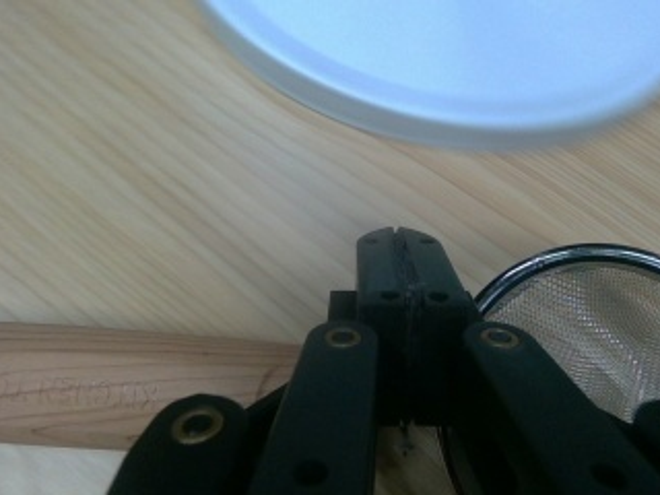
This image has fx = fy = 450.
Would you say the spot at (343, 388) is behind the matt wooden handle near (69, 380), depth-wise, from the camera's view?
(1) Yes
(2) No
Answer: 2
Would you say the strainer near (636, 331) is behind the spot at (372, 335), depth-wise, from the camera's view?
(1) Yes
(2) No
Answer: 1
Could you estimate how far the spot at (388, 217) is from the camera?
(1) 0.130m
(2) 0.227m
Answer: 1
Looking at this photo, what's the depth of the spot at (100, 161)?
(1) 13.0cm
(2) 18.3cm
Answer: 1
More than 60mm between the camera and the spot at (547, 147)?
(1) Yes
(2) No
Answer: 1
